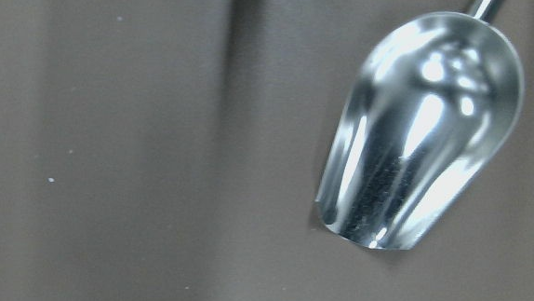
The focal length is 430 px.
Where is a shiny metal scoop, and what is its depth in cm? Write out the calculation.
Position in the image: (433, 105)
Opposite edges: (327, 226), (496, 29)
Size in the image = sqrt((496 - 327)**2 + (226 - 29)**2) = 260 px
True size ~ 15.4 cm
Depth = focal length * true size / size in the image = 430 * 15.4 / 260 = 25.5 cm
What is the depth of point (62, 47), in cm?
29.3
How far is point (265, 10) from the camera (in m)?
0.29
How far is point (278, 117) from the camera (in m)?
0.29
